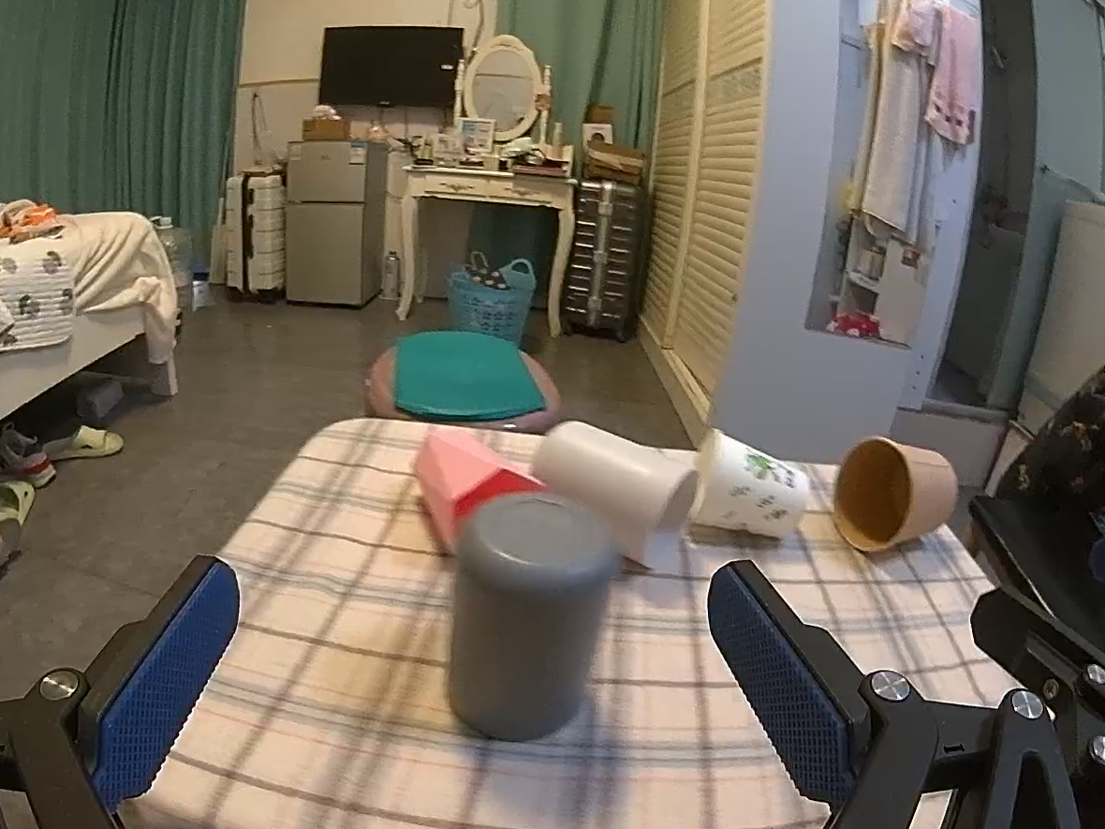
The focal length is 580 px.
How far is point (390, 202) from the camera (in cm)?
280.0
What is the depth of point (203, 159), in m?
2.971
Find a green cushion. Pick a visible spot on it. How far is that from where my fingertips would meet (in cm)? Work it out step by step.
Where the fingertips would meet: pixel (470, 550), depth ≈ 13.1 cm
Green cushion: pixel (448, 373), depth ≈ 78.1 cm
Ahead = object depth - fingertip depth = 78.1 - 13.1 = 65.0 cm
Right of the fingertips ≈ -3.1 cm
Down from the fingertips ≈ -7.2 cm
Straight-line distance = sqrt(ahead^2 + right^2 + down^2) = sqrt(65.0^2 + (-3.1)^2 + (-7.2)^2) = 65.5 cm
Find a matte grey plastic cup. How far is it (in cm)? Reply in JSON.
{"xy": [537, 559], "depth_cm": 21.1}
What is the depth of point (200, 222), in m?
3.110
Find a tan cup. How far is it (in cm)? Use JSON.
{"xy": [895, 492], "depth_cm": 41.0}
